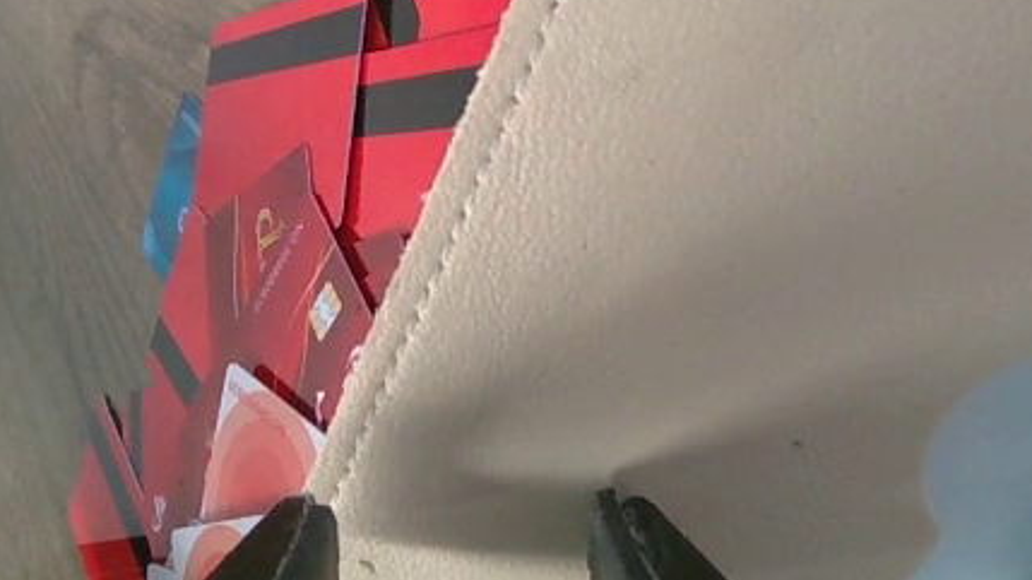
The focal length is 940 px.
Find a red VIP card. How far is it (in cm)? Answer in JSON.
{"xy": [417, 87], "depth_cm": 18.4}
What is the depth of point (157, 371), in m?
0.277
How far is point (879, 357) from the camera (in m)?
0.087
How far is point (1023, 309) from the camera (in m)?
0.084
